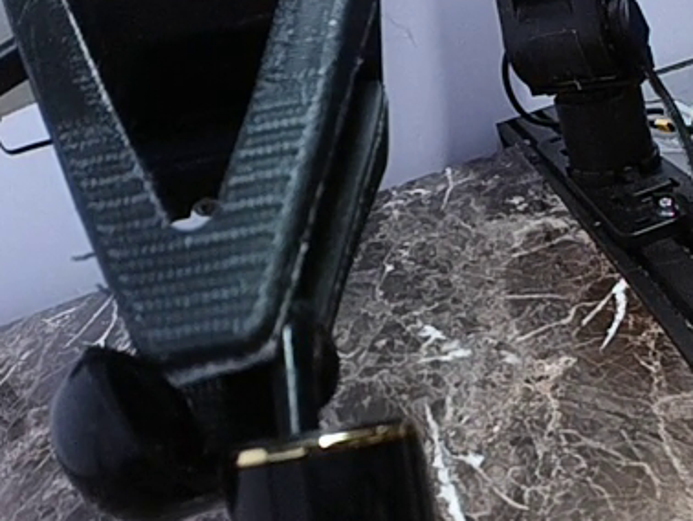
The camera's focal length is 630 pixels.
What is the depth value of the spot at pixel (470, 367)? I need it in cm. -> approximately 30.3 cm
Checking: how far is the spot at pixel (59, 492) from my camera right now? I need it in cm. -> approximately 32.7 cm
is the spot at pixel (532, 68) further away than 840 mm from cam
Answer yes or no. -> no
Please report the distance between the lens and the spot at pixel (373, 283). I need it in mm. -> approximately 420 mm
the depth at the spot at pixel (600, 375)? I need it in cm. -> approximately 26.2 cm
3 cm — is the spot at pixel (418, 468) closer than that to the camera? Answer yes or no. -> no
